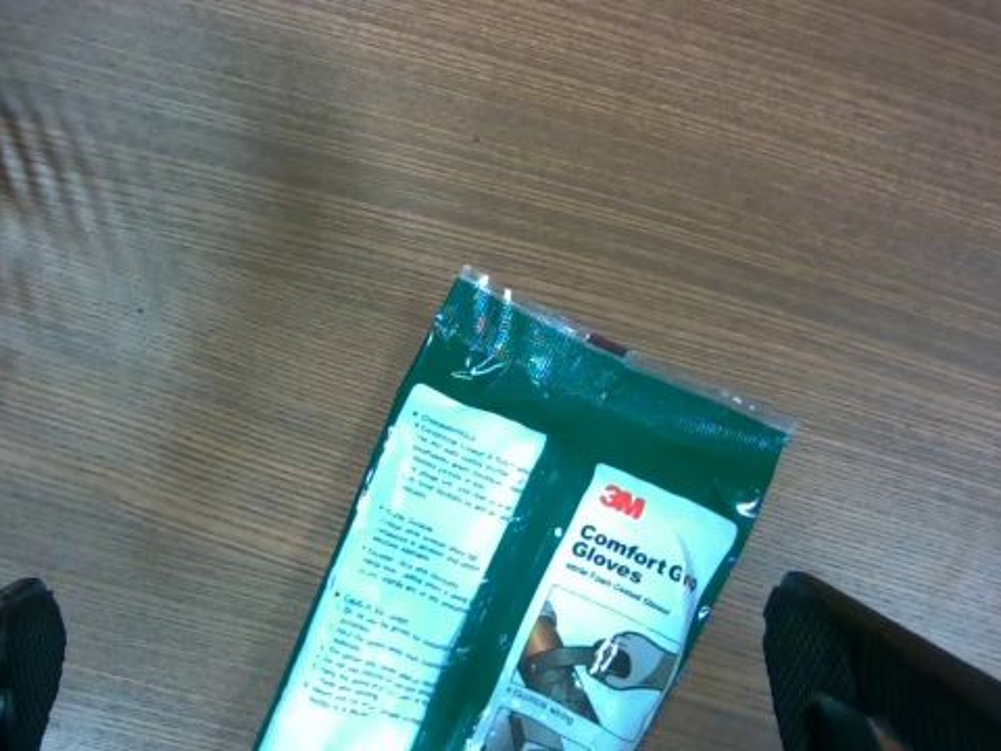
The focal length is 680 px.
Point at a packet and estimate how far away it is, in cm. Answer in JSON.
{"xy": [568, 480], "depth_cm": 24.1}
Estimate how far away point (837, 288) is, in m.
0.26
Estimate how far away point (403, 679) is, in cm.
23.6
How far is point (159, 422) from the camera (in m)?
0.25
